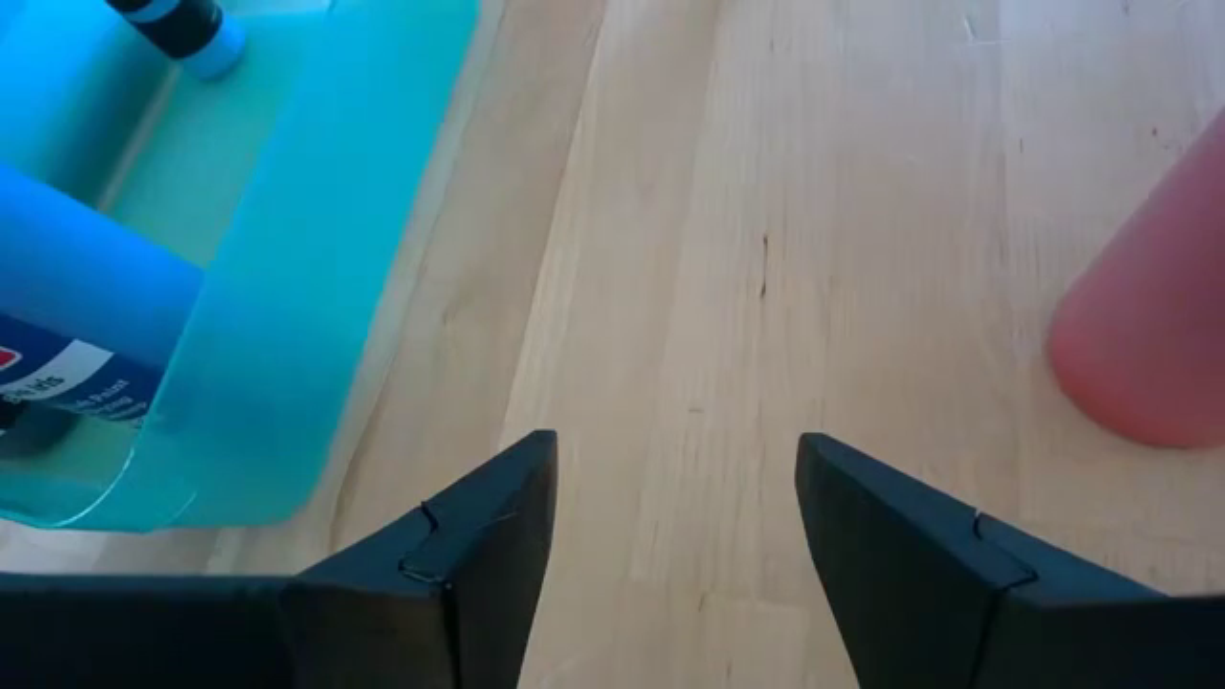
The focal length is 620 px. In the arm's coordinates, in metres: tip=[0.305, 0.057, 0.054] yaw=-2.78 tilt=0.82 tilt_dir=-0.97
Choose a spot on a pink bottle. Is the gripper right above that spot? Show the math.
Pink bottle: pixel (1137, 328)
Where the gripper would land: (716, 521)
Gap right in the image ≈ 0.091 m
Gap up in the image ≈ 0.028 m
Image right, in the arm's axes = (cos(yaw), sin(yaw)) = (cos(-2.78), sin(-2.78)) = (-0.935, -0.354)
Image up, in the arm's axes = (-sin(yaw), cos(yaw)) = (0.354, -0.935)
Move = gap right * image right + gap up * image up = 0.091 * (-0.935, -0.354) + 0.028 * (0.354, -0.935) = (-0.075, -0.058) m
Goal = tip + move = (0.305, 0.057) + (-0.075, -0.058) = (0.230, -0.001) m
Distance to move = sqrt((-0.075)^2 + (-0.058)^2) = 0.095 m
Lined up (within 0.02 m)? 0.095 >= 0.02, so no
